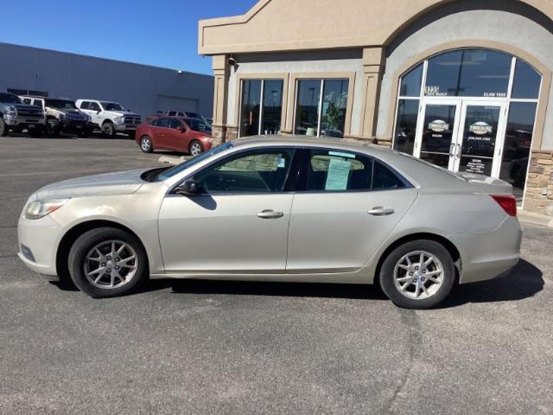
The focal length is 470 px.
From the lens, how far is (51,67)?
109 feet

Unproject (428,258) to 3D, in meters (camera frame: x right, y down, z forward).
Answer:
(1.43, 0.48, 4.44)

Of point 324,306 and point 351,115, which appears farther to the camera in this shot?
point 351,115

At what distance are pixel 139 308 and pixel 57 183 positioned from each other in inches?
64.6

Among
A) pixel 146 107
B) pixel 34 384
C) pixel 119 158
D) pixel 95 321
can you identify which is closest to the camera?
pixel 34 384

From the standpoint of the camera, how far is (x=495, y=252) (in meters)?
4.48

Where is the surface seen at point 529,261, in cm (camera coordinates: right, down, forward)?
(337, 72, 630)

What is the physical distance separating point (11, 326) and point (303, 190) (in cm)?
267

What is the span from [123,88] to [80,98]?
377 cm

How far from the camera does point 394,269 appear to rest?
175 inches

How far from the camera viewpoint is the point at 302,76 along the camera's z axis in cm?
1279

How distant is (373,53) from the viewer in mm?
11250

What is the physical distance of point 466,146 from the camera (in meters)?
10.5

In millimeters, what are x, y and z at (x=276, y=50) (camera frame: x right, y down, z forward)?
(-5, -4324, 13070)

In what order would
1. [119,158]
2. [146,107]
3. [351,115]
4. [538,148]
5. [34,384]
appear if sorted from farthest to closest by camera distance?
[146,107] > [119,158] > [351,115] > [538,148] > [34,384]

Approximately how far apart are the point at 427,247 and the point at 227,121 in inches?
449

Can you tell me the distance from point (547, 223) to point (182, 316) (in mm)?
7581

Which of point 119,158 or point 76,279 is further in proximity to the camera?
point 119,158

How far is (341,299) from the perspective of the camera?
4.68m

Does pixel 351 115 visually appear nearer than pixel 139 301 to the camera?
No

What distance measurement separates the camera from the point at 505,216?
14.8 feet

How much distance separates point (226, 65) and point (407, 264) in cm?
1144

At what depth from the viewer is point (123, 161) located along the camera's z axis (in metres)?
16.2
